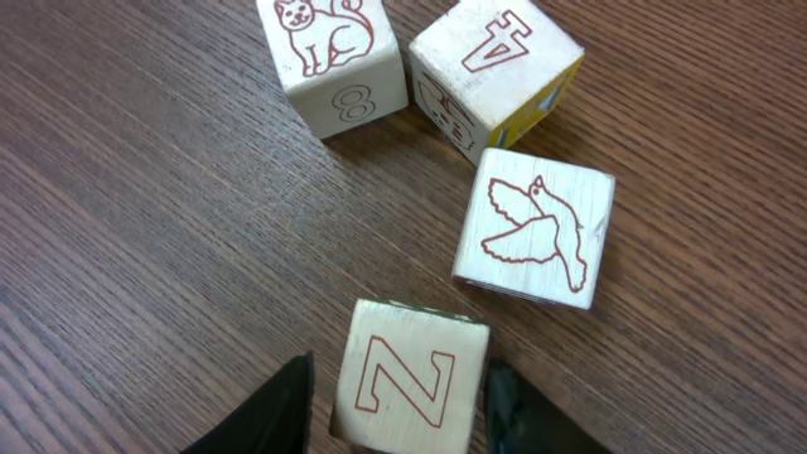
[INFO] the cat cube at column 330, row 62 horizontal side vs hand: left
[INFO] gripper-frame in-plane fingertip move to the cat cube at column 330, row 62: 17 mm to the left, 66 mm up
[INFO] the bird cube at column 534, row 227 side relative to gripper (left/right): right
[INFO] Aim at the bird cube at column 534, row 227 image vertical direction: up
